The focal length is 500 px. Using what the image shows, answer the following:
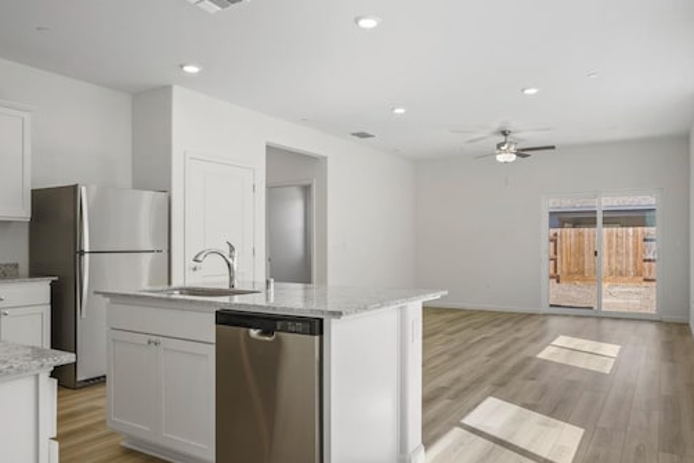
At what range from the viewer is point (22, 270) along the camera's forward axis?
457 cm

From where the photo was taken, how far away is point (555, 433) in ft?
9.78

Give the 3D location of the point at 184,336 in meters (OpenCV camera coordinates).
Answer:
(-0.80, 0.52, 2.53)

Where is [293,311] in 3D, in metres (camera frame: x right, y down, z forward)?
(-0.22, 0.34, 2.11)

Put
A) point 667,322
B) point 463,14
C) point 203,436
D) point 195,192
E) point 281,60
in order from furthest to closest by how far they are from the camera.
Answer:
point 667,322
point 195,192
point 281,60
point 463,14
point 203,436

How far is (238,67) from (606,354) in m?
4.59

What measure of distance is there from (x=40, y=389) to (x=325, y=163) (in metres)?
6.02

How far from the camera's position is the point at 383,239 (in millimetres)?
8358

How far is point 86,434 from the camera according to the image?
10.5 ft

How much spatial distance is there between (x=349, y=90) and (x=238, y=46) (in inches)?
55.2

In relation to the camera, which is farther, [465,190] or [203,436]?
[465,190]

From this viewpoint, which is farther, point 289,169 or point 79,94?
point 289,169

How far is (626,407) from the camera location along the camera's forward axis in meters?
3.40

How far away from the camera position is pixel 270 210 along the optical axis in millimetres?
7781

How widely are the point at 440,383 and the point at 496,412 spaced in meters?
0.78

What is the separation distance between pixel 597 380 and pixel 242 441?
10.3ft

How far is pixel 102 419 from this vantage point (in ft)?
11.4

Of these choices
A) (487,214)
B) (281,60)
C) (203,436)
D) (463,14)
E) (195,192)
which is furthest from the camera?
(487,214)

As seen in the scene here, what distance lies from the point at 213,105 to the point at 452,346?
146 inches

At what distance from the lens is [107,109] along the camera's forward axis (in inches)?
202

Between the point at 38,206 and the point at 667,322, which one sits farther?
the point at 667,322

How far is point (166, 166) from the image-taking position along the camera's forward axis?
499cm

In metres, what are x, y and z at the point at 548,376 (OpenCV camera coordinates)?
(1.77, 1.27, 4.24)
